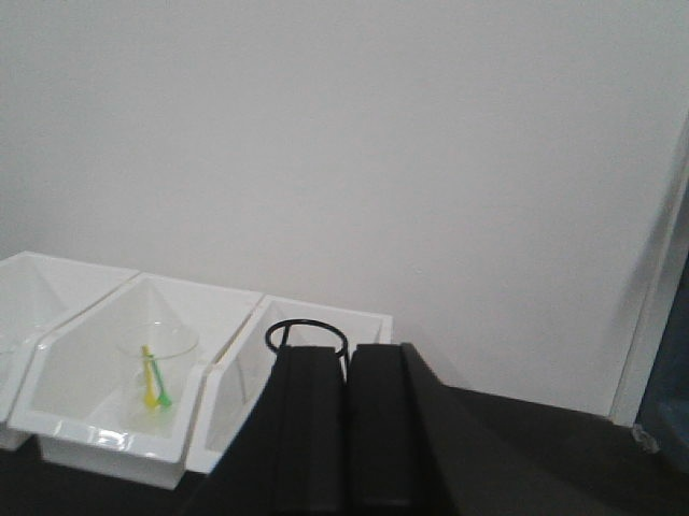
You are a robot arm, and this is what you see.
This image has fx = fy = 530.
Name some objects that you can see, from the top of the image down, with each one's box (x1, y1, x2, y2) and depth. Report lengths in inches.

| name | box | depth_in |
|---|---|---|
| white plastic bin | [0, 252, 137, 449] | 26.4 |
| white plastic bin | [11, 274, 261, 489] | 20.5 |
| white plastic bin | [186, 296, 392, 473] | 19.9 |
| clear plastic cup | [117, 321, 198, 434] | 19.8 |
| yellow plastic spoon | [142, 345, 159, 408] | 21.7 |

